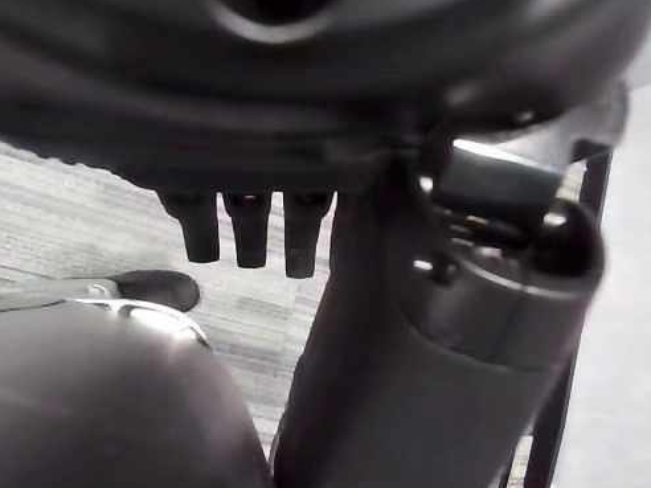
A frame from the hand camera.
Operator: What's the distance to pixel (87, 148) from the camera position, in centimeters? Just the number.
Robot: 6.0
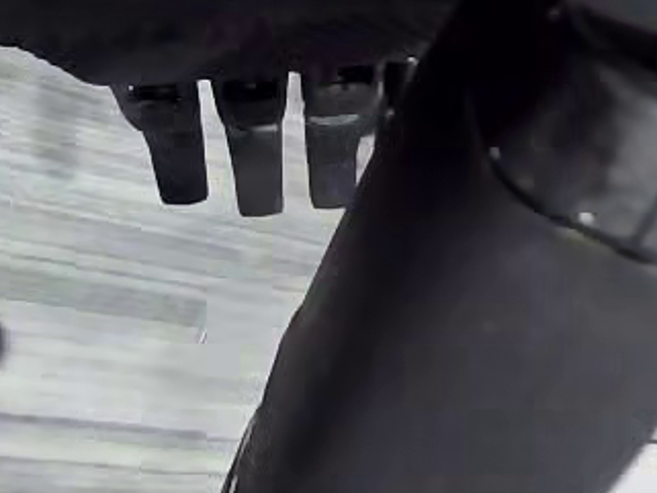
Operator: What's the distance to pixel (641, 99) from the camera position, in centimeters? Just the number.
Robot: 3.9
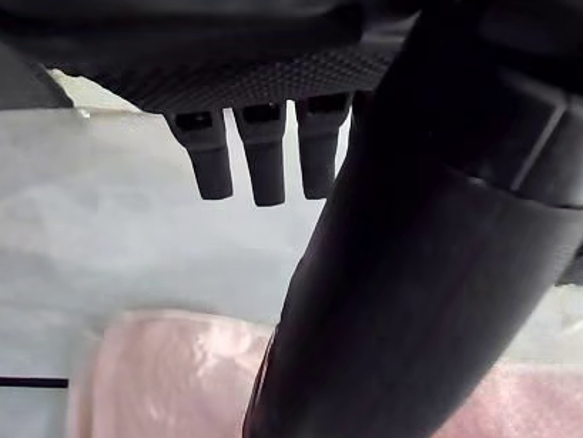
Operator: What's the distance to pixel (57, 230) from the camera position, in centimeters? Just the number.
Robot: 36.6
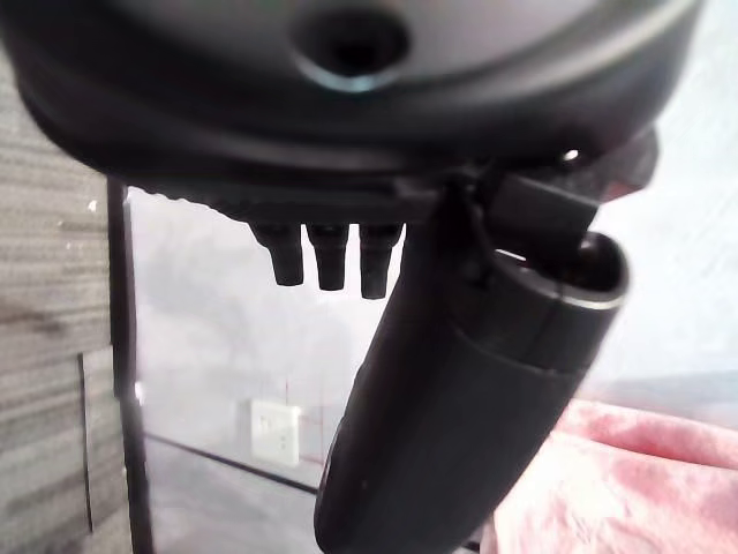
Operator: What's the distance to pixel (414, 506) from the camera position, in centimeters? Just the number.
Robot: 7.4
